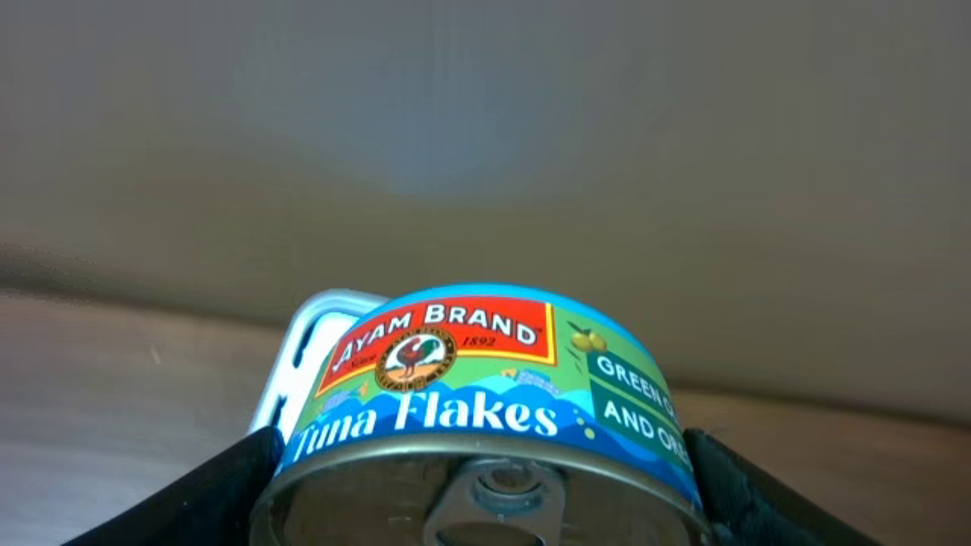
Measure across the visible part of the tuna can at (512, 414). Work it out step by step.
Actual span ≈ 6.6 cm
Edges: (299, 414), (675, 414)
Span in the image = 675 - 299 = 376 px
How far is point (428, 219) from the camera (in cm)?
26.8
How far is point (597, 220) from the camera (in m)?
0.251
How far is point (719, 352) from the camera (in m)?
0.316
